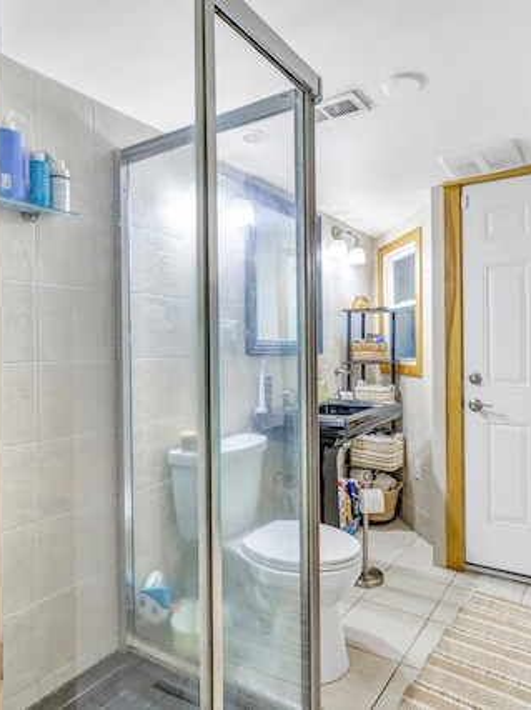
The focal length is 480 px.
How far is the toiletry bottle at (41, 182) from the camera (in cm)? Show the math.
Edge pixels: (40, 150), (40, 206)
Actual span ≈ 16.4 cm
Span in the image = 206 − 150 = 56 px
Distance = focal length × actual span / span in the image = 480 × 16.4 / 56 = 140.6 cm
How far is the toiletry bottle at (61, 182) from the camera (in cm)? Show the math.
Edge pixels: (60, 160), (61, 212)
Actual span ≈ 15.8 cm
Span in the image = √((61 − 60)² + (212 − 160)²) = 52 px
Distance = focal length × actual span / span in the image = 480 × 15.8 / 52 = 145.8 cm
